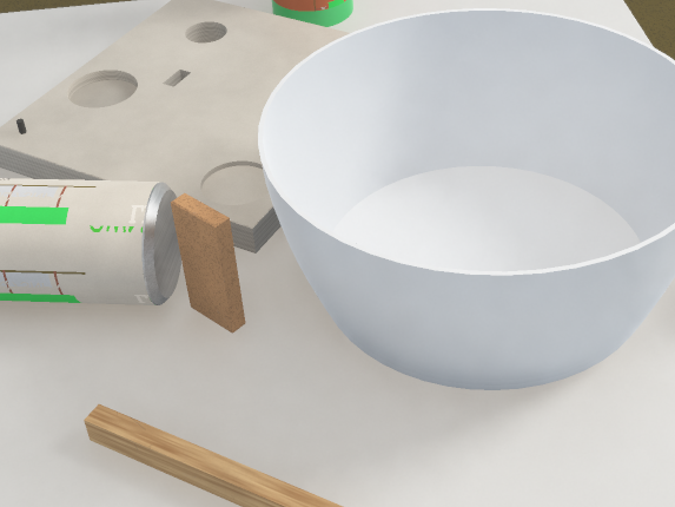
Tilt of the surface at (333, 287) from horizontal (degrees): 77 deg
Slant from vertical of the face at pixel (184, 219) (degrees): 0 deg
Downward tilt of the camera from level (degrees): 41 deg
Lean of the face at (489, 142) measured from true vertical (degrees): 19 deg
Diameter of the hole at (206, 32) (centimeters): 3.0 centimetres
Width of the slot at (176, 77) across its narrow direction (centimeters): 1.0 centimetres
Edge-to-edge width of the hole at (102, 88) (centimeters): 4.7 centimetres
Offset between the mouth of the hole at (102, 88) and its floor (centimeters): 0.8 centimetres
